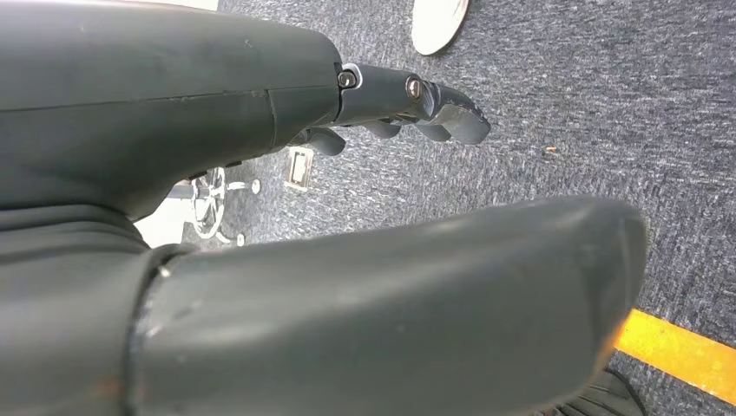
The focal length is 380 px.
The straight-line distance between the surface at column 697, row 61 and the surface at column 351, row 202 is 25 inches.
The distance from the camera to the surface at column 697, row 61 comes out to 17 inches.
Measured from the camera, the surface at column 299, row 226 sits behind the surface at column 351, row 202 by 6 inches.
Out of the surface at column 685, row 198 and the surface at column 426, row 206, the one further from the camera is the surface at column 426, row 206.
